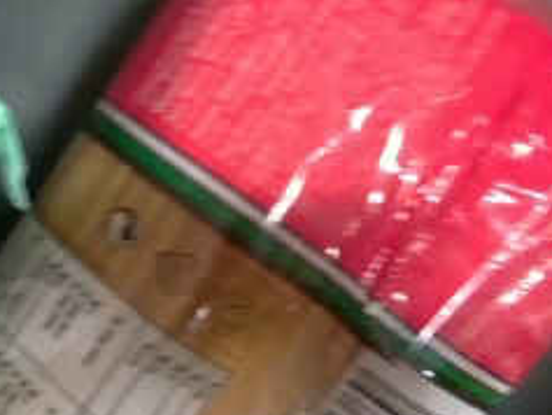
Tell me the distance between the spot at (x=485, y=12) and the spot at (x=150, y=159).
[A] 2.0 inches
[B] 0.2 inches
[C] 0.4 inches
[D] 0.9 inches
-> [A] 2.0 inches
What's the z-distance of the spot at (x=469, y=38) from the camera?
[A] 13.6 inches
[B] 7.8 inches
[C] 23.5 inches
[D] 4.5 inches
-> [D] 4.5 inches
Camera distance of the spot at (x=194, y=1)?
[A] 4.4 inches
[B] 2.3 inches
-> [A] 4.4 inches
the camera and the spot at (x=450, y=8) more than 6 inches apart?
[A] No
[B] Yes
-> [A] No
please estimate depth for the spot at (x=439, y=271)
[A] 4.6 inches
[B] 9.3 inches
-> [A] 4.6 inches
